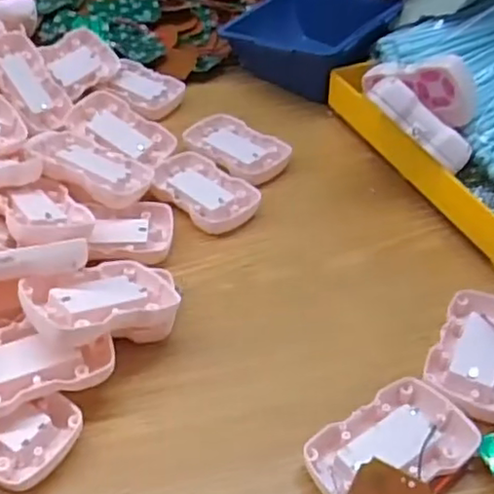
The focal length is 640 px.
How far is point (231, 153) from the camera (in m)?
0.53
